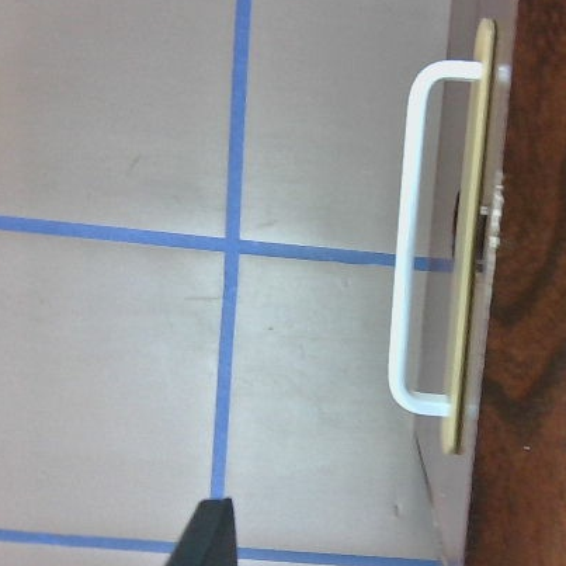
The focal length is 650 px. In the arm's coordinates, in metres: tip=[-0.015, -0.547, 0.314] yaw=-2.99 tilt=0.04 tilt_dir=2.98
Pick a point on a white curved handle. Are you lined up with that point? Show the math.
White curved handle: pixel (410, 239)
Where the gripper would land: (393, 353)
Offset right in the image: about 0.009 m
Offset up in the image: about 0.055 m
Image right, in the arm's axes = (cos(yaw), sin(yaw)) = (cos(-2.99), sin(-2.99)) = (-0.989, -0.151)
Image up, in the arm's axes = (-sin(yaw), cos(yaw)) = (0.151, -0.989)
Move = offset right * image right + offset up * image up = 0.009 * (-0.989, -0.151) + 0.055 * (0.151, -0.989) = (-0.001, -0.056) m
Goal = tip + move = (-0.015, -0.547) + (-0.001, -0.056) = (-0.016, -0.603) m
Distance to move = sqrt((-0.001)^2 + (-0.056)^2) = 0.056 m
Lined up (within 0.02 m)? 0.056 >= 0.02, so no
